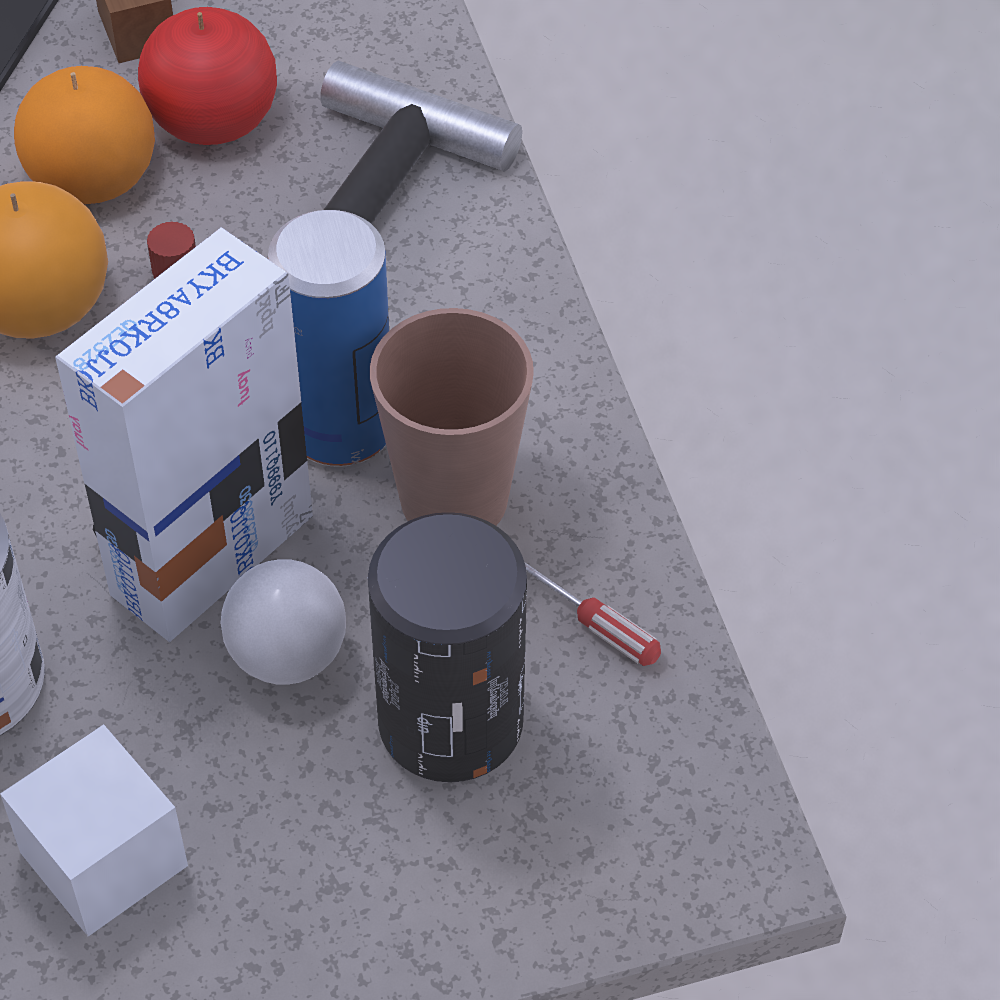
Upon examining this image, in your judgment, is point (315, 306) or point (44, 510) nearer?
point (315, 306)

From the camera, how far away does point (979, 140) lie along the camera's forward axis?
2.343 meters

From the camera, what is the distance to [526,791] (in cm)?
105.3

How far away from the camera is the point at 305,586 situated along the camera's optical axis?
1053mm

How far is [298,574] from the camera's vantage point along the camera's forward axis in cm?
105.6

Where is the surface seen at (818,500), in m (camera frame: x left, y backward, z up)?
(-0.281, -2.080, 0.000)

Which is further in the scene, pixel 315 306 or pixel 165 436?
pixel 315 306

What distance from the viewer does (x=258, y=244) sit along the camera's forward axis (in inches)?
49.09

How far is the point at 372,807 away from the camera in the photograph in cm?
104.8

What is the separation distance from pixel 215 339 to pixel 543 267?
0.973 ft

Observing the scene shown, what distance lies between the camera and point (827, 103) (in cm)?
237.3

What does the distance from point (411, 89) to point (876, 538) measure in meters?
0.900

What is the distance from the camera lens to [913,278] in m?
2.235

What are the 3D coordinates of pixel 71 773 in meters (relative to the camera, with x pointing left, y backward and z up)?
(0.181, -0.998, -0.116)

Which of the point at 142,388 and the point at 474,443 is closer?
the point at 142,388

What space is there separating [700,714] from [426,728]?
0.138 metres

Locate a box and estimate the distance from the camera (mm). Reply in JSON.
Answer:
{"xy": [191, 431], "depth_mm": 1009}

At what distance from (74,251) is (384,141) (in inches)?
7.41

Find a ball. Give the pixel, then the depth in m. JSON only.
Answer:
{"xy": [283, 621], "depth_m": 1.044}
